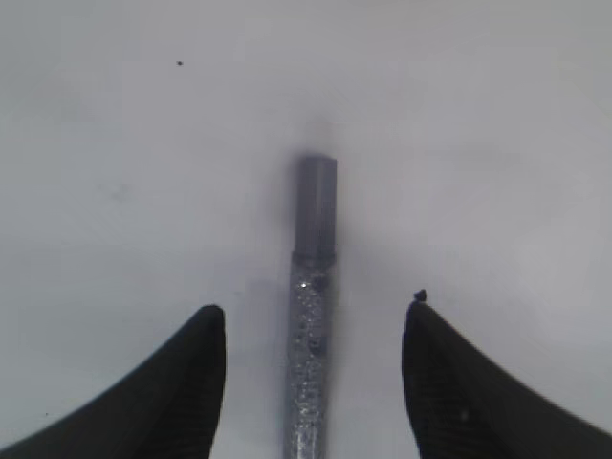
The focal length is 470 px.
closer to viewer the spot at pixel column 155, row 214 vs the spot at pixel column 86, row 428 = The spot at pixel column 86, row 428
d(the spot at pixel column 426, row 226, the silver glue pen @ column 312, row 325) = 5 centimetres
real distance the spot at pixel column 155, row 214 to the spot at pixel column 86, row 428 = 8 centimetres
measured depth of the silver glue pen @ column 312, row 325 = 14 centimetres
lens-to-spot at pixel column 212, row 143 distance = 14 centimetres
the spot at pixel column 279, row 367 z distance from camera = 15 centimetres
